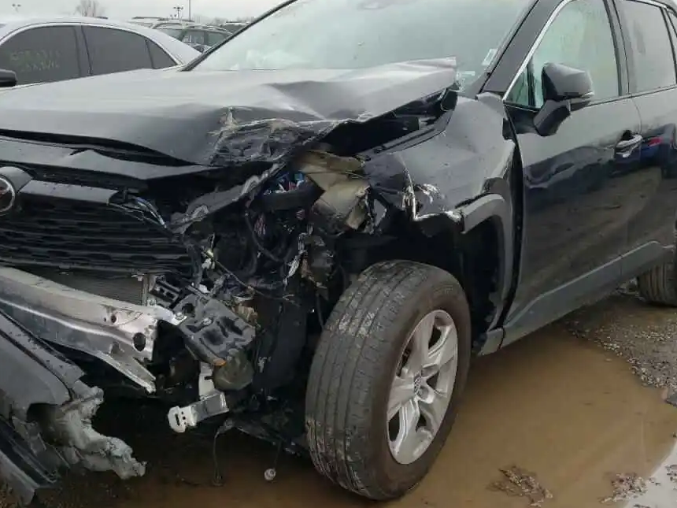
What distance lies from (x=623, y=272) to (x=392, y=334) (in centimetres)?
206

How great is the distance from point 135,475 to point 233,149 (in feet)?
3.36

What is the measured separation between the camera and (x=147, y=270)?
96.9 inches

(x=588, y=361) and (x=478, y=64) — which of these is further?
(x=588, y=361)

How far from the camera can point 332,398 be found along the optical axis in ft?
8.62

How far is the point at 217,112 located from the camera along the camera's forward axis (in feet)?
8.56

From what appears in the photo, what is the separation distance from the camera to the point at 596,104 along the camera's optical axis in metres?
3.81

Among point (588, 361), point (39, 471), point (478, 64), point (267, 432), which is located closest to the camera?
point (39, 471)

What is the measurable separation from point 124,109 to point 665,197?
3.06 m

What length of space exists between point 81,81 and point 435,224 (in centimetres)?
162

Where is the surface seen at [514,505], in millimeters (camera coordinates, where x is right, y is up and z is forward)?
(651, -931, 3046)

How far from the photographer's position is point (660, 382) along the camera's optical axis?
4263mm

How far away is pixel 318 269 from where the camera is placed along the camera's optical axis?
268cm

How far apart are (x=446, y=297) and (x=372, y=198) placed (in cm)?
53

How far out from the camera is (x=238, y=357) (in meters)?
2.57

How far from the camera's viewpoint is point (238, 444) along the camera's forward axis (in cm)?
332

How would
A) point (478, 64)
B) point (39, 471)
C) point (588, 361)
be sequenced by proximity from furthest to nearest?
point (588, 361)
point (478, 64)
point (39, 471)

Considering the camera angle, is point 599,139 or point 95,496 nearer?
point 95,496

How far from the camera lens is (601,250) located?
3975 millimetres

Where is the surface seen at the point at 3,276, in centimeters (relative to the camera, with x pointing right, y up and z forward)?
(-111, -7, 269)

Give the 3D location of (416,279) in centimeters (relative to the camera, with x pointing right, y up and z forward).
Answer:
(26, -9, 281)

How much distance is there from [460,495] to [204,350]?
50.1 inches

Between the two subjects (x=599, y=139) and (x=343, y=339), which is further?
(x=599, y=139)
